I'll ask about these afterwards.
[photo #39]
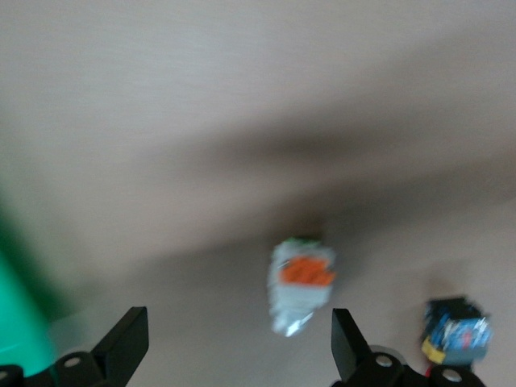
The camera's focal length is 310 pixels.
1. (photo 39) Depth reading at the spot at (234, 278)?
239mm
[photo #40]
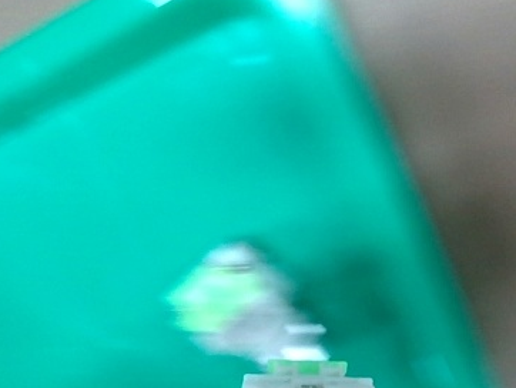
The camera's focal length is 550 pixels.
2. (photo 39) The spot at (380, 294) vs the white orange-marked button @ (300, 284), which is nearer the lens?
the white orange-marked button @ (300, 284)
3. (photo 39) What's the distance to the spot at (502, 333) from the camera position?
272mm
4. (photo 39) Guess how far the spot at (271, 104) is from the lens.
196mm
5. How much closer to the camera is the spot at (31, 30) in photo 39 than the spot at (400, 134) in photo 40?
55mm
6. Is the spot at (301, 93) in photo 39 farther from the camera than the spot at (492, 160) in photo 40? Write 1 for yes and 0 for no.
0
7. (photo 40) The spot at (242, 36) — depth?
230mm
